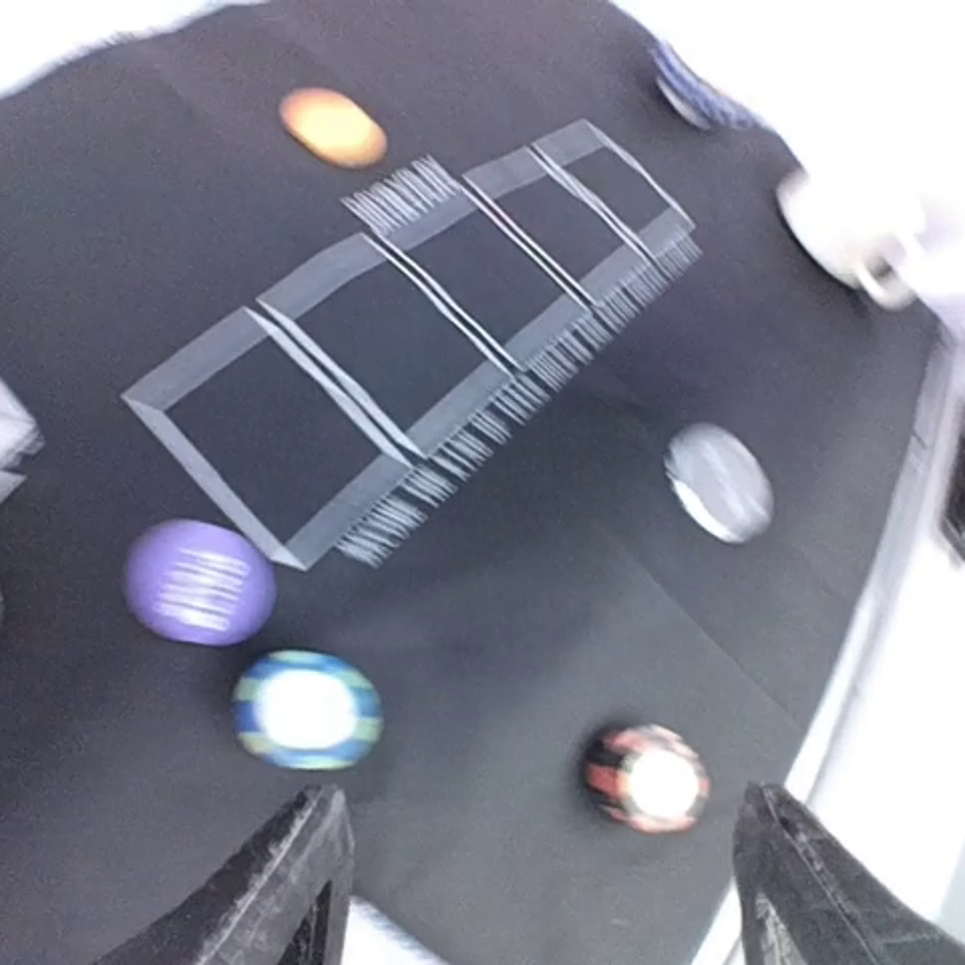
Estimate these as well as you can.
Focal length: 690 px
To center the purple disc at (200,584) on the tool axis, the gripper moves 13 centimeters to the left and 5 centimeters down.
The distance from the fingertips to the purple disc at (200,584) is 20 centimeters.
